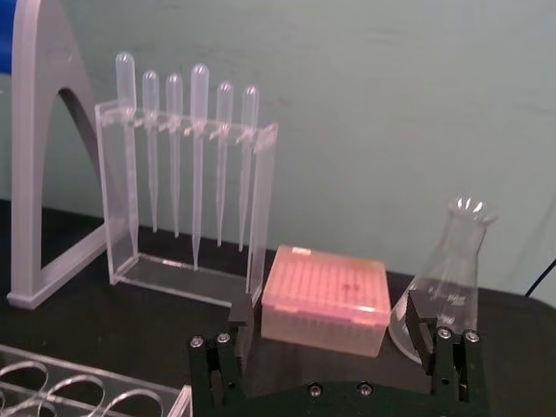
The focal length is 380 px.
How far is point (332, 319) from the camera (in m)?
0.340
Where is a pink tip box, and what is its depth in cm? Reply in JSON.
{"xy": [326, 300], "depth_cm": 34.0}
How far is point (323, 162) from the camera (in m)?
0.762
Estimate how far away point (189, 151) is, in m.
0.784
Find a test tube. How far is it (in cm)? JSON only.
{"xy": [200, 74], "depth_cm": 31.0}
